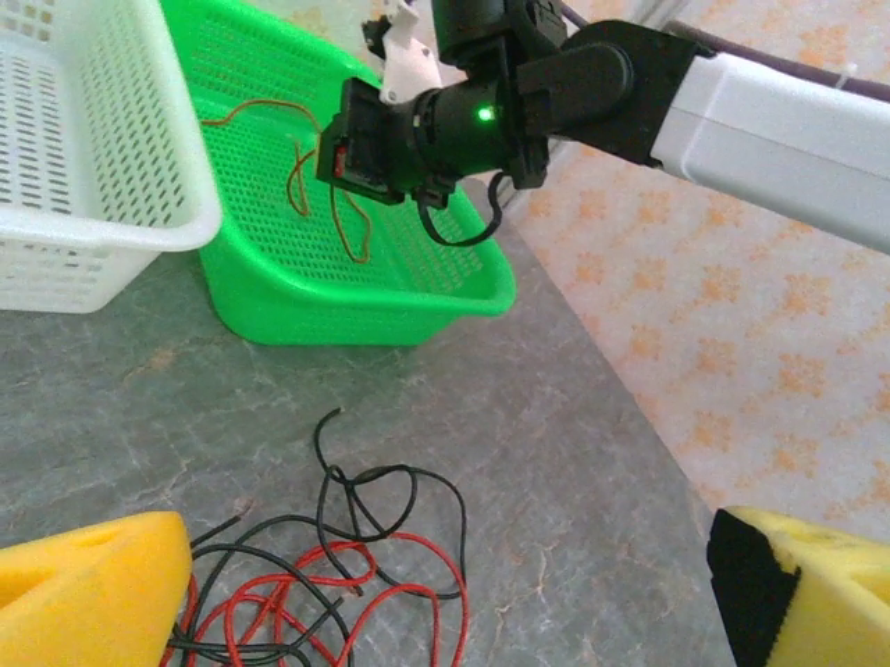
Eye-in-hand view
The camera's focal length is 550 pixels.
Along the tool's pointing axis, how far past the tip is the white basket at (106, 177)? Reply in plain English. Roughly 12.0 in ahead of the tips.
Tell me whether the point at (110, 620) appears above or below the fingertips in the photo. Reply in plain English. In the photo, the point at (110, 620) is below the fingertips.
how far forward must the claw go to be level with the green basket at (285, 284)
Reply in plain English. Roughly 8.7 in.
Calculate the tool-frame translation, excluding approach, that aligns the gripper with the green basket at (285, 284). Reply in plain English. Move 3.6 in to the left and 1.4 in down.
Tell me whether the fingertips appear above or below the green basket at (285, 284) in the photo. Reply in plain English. The fingertips appear below the green basket at (285, 284) in the photo.
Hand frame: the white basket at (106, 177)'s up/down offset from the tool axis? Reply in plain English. I'd say 0.3 in up.
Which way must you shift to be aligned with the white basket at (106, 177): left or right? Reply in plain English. The answer is left.
